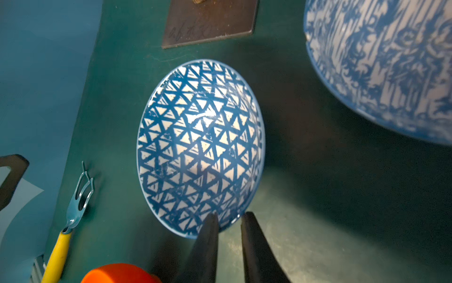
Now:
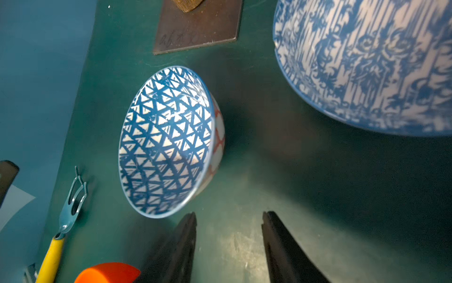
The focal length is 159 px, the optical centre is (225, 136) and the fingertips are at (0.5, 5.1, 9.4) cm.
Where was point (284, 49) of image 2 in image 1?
[316, 43]
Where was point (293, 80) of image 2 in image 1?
[329, 78]
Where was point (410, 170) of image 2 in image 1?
out of view
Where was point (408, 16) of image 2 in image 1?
out of view
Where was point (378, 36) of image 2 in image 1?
[423, 29]
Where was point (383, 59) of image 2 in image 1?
[428, 55]
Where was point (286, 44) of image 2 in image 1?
[317, 37]
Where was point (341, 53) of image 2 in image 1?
[376, 48]
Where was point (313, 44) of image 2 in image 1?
[344, 38]
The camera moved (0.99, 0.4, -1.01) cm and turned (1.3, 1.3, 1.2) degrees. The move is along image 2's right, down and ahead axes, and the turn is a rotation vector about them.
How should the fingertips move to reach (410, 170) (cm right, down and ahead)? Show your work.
Same point in image 1: out of view, so can't triangulate
Depth by eye ≈ 10.2 cm
Right of the camera ≈ 12.0 cm
Down from the camera ≈ 2.1 cm
Offset = (right, down, depth) - fingertips = (12.0, 2.1, 10.2) - (0.5, 5.1, 9.4) = (11.5, -3.0, 0.8) cm
Would the fingertips close on that exact spot? no
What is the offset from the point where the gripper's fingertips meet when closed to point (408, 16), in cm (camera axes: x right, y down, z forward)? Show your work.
Same point in image 1: out of view, so can't triangulate
Depth by eye ≈ 10.7 cm
Right of the camera ≈ 12.5 cm
Down from the camera ≈ -7.5 cm
Offset = (right, down, depth) - fingertips = (12.5, -7.5, 10.7) - (0.5, 5.1, 9.4) = (12.0, -12.6, 1.3) cm
Would the fingertips close on that exact spot? no
